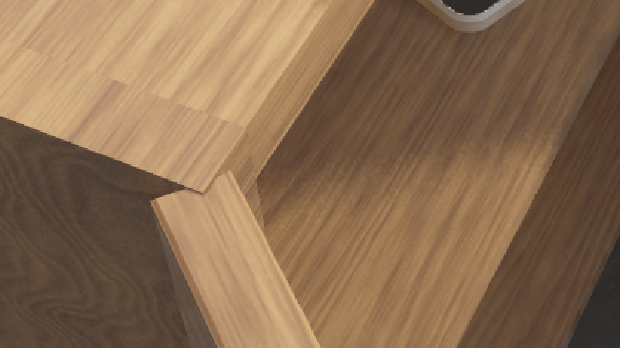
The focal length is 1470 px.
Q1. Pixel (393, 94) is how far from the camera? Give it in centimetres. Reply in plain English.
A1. Pixel (393, 94) lies at roughly 49.8 centimeters from the camera.

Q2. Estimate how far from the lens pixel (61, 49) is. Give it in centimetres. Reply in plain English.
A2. Seen from the camera, pixel (61, 49) lies at a depth of 26.1 centimeters.

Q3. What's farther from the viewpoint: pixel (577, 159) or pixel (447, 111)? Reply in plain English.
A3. Between pixel (577, 159) and pixel (447, 111), the greater distance from the camera belongs to pixel (577, 159).

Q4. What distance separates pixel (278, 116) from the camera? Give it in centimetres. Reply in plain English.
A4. Looking through the camera, pixel (278, 116) is about 25.8 centimeters away.

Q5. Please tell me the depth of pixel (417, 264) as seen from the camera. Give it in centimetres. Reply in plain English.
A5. Looking through the camera, pixel (417, 264) is about 45.5 centimeters away.

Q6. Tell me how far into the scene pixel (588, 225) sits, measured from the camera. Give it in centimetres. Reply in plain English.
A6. Pixel (588, 225) lies at roughly 68.8 centimeters from the camera.

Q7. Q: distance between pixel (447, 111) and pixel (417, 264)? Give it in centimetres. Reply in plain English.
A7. Taking depth into account, pixel (447, 111) and pixel (417, 264) are 6.2 centimeters apart.

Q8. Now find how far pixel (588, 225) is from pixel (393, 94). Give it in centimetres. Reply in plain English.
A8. Pixel (393, 94) and pixel (588, 225) are 22.2 centimeters apart.

